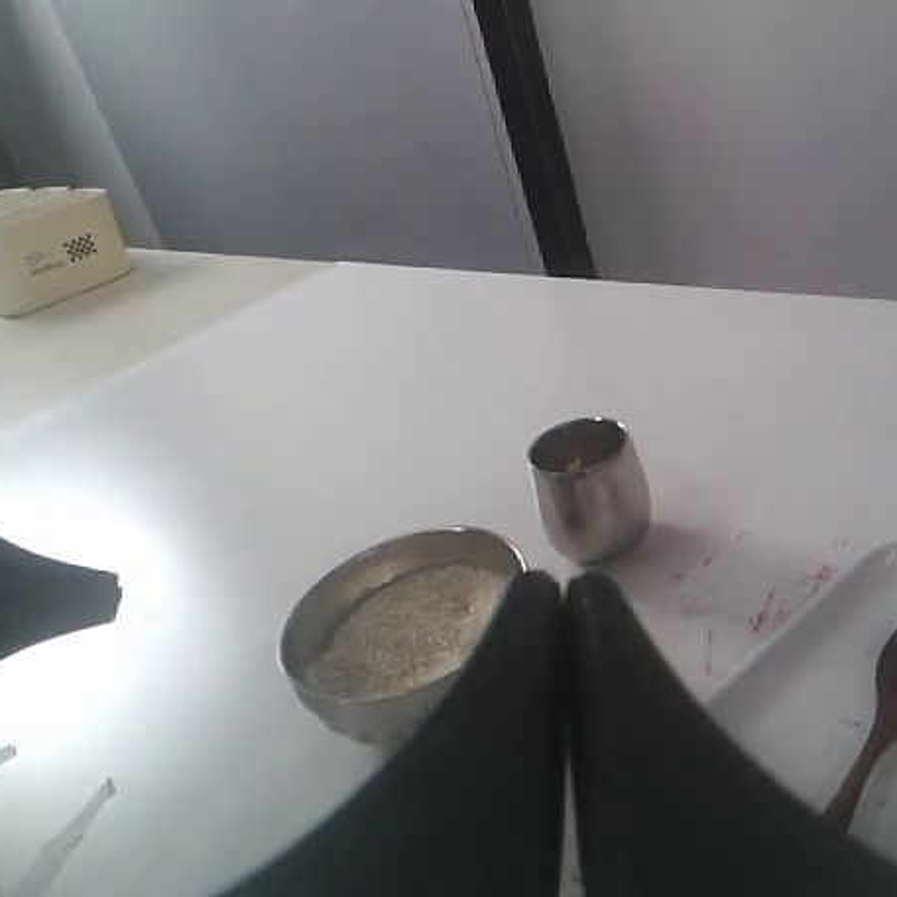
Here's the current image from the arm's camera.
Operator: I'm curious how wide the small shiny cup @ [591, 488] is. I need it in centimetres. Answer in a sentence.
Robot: The estimated width of the small shiny cup @ [591, 488] is 7.4 cm.
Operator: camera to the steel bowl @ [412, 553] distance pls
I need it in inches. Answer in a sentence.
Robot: From the viewpoint of this photo, the steel bowl @ [412, 553] is 23.2 in away.
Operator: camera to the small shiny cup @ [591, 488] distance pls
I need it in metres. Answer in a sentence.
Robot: From the lens, the small shiny cup @ [591, 488] is about 0.612 m away.
